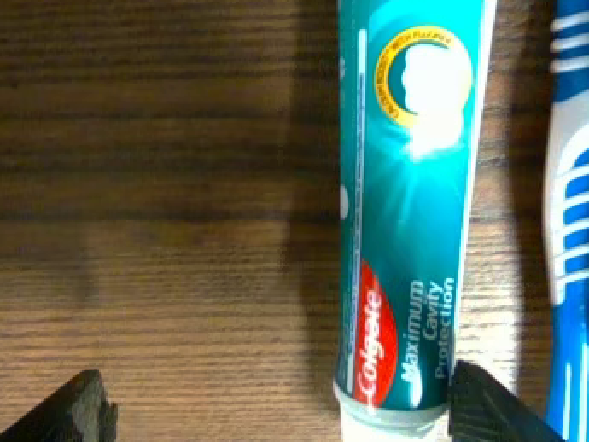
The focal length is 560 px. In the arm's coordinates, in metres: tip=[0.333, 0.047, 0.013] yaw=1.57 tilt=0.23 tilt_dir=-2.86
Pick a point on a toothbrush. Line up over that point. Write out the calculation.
Toothbrush: at (583, 171)
Where the gripper would land: (264, 339)
Gap right in the picture ≈ 0.053 m
Gap up in the picture ≈ 0.040 m
Picture right, in the arm's axes = (cos(yaw), sin(yaw)) = (cos(1.57), sin(1.57)) = (0.001, 1.000)
Picture up, in the arm's axes = (-sin(yaw), cos(yaw)) = (-1.000, 0.001)
Move = gap right · picture right + gap up · picture up = 0.053 · (0.001, 1.000) + 0.040 · (-1.000, 0.001) = (-0.040, 0.053) m
New position = tip + move = (0.333, 0.047) + (-0.040, 0.053) = (0.293, 0.100) m
Length of the move = √((-0.040)² + 0.053²) = 0.066 m
Lined up to begin with (within 0.02 m)? 0.066 ≥ 0.02, so no
